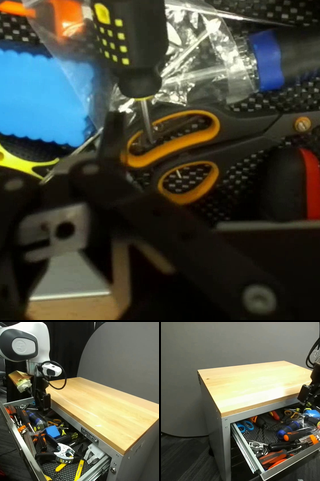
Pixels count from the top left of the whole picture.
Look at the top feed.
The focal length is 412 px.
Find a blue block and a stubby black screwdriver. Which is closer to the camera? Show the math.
Blue block: at (29, 94), depth ≈ 20.8 cm
Stubby black screwdriver: at (133, 32), depth ≈ 16.9 cm
Comparison: 16.9 < 20.8
Closer to the camera: stubby black screwdriver
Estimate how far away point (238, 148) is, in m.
0.250
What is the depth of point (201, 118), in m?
0.243
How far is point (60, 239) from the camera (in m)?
0.108
